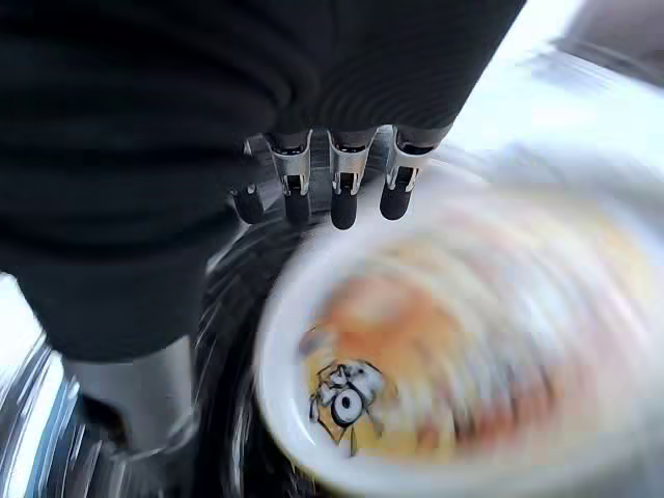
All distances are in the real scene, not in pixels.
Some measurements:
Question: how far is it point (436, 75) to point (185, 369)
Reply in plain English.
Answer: Somewhere around 8.6 cm.

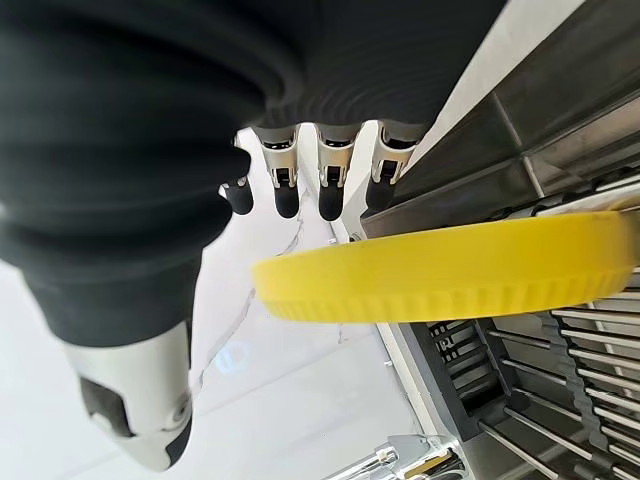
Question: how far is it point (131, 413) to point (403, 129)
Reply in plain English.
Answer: Somewhere around 11.7 cm.

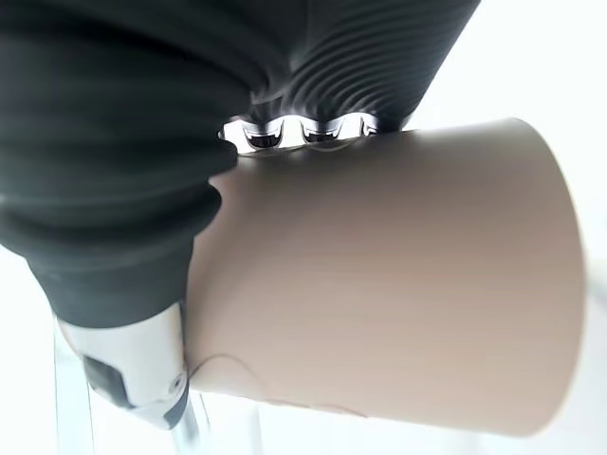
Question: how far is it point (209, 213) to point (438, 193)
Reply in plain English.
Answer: Somewhere around 5.7 cm.

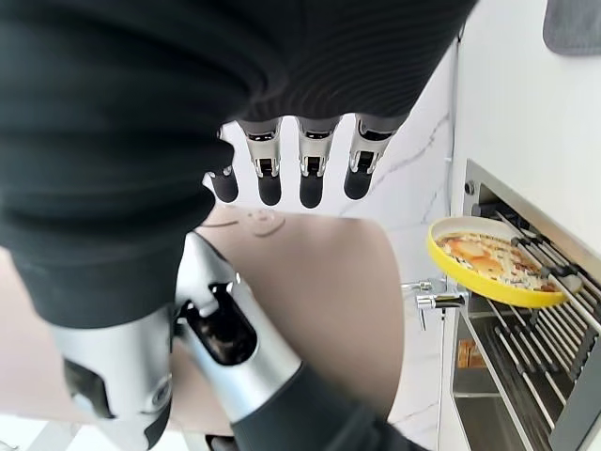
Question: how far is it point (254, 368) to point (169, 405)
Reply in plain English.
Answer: Somewhere around 2.7 cm.

